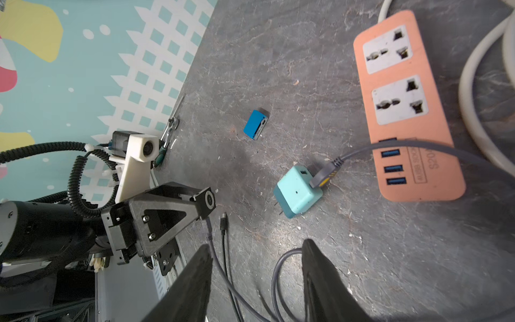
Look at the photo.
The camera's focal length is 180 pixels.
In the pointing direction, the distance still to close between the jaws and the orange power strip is 6 cm.
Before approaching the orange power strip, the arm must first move 13 cm to the right and 1 cm up.
